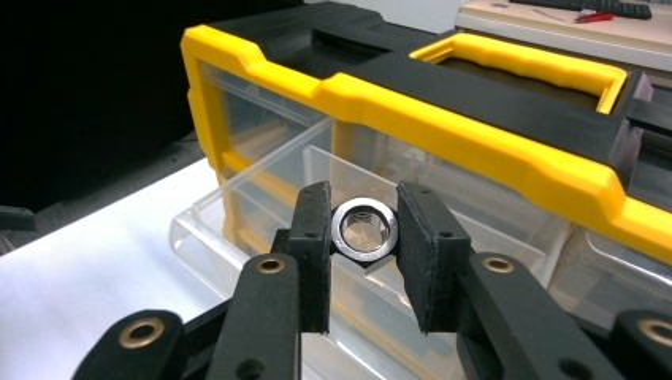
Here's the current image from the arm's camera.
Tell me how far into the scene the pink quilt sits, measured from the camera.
I can't answer that: there isn't a pink quilt in the photo.

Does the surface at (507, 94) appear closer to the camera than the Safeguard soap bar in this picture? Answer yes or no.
I can't spot any Safeguard soap bar.

How far from the camera would you say the steel nut is?
About 3.7 inches

Now find how far the surface at (171, 100) is from the surface at (650, 342).
About 66.2 inches

